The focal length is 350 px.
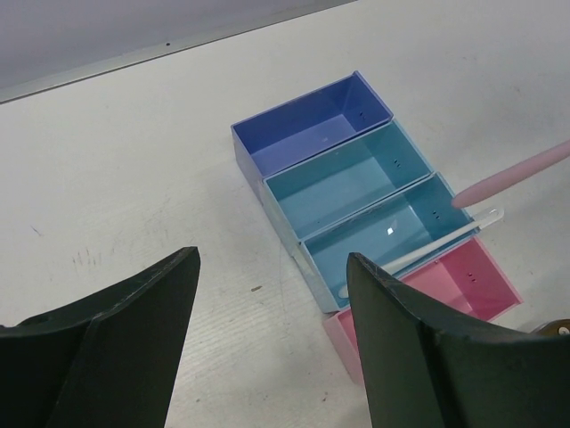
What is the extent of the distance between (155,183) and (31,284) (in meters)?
0.170

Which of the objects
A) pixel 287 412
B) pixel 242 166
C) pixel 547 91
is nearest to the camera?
pixel 287 412

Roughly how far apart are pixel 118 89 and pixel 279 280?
33.5 cm

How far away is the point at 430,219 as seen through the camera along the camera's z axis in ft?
1.331

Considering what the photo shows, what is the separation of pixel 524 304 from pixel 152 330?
0.442 meters

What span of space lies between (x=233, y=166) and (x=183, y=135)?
0.079m

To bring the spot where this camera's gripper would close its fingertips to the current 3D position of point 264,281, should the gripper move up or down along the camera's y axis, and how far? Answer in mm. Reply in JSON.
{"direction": "down", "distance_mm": 53}

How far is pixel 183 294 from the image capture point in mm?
131

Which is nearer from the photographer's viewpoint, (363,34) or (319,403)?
(319,403)

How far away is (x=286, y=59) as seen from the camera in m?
0.506

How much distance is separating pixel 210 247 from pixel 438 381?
14.05 inches

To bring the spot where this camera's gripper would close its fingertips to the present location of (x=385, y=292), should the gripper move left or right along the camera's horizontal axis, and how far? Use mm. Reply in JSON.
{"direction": "right", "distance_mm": 33}

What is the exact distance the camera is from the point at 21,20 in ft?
1.373

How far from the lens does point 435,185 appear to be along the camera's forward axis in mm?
371

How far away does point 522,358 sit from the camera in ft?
0.141

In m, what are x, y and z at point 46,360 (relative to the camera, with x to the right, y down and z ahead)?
(-0.038, 0.023, 0.056)

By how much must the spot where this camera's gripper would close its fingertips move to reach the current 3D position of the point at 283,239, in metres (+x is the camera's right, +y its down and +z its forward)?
(0.006, 0.007, 0.241)

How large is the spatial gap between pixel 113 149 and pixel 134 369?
40.8 centimetres

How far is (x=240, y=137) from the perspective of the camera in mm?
398

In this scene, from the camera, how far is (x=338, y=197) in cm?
42.8

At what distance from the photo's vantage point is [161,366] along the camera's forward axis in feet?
0.353

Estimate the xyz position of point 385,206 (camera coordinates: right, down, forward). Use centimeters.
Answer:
(11.7, -1.3, 40.1)

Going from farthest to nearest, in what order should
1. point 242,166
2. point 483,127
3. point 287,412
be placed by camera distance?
point 483,127
point 242,166
point 287,412

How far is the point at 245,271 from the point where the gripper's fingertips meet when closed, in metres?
0.250

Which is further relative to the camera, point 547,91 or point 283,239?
point 547,91

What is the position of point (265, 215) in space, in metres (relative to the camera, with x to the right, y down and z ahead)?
(-0.021, -0.003, 0.418)

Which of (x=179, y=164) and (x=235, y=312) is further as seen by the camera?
(x=179, y=164)
